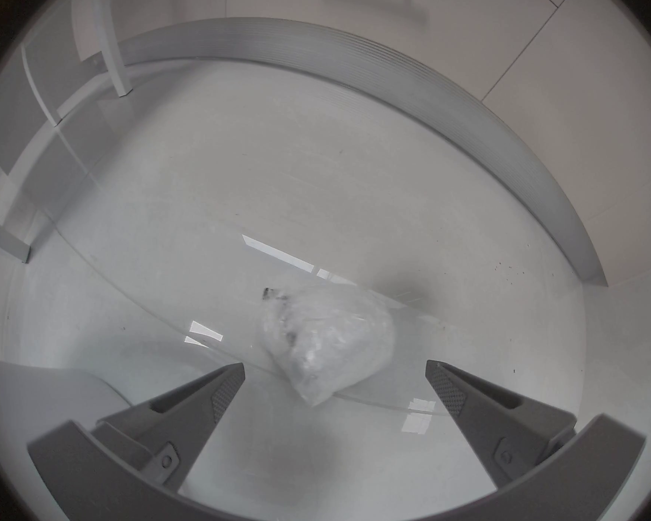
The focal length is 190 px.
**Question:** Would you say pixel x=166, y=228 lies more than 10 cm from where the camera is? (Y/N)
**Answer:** Y

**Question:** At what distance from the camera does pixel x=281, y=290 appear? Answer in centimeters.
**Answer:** 15.5 cm

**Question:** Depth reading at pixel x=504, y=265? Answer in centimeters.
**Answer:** 23.4 cm

